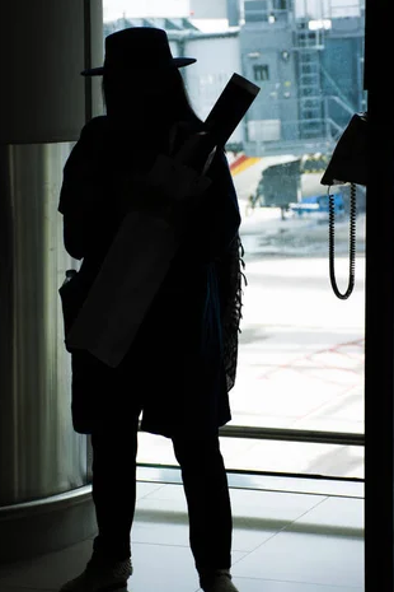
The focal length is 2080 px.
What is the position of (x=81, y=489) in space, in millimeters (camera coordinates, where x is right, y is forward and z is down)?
(-393, 7132, 661)

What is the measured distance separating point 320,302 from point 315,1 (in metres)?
1.24

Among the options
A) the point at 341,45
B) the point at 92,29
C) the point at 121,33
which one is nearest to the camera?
the point at 121,33

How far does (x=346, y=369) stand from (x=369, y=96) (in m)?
3.34

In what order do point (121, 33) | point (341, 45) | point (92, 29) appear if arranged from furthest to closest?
point (341, 45), point (92, 29), point (121, 33)

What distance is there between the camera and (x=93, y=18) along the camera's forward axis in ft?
23.2

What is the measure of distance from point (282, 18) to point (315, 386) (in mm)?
1538

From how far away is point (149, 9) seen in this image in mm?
8766

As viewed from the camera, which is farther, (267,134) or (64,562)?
(267,134)

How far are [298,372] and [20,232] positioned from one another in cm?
235

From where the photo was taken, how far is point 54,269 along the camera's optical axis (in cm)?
688

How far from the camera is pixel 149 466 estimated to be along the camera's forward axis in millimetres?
8685

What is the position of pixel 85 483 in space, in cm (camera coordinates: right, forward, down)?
(-38, 722, 65)

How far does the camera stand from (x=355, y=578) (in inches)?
254

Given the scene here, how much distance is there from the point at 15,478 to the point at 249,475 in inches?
71.2

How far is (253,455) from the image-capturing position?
29.0 feet

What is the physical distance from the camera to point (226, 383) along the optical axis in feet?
19.9

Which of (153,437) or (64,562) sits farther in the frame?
(153,437)

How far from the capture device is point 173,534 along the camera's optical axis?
726 centimetres

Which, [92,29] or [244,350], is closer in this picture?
[92,29]

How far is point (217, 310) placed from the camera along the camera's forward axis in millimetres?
5954

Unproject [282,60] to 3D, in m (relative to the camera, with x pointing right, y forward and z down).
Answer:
(0.36, 8.61, -0.97)

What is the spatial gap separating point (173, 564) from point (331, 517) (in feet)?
3.20
